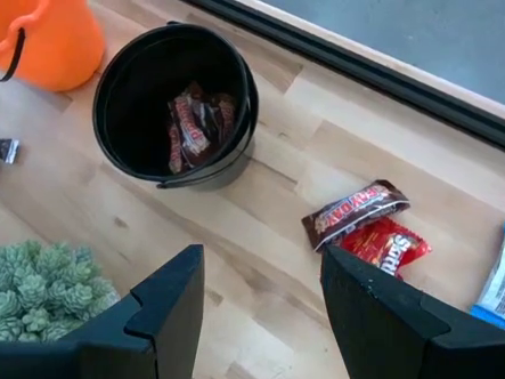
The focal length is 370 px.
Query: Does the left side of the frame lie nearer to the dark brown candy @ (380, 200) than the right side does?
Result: no
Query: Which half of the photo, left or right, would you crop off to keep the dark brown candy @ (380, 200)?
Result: left
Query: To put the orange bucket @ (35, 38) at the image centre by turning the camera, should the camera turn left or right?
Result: left
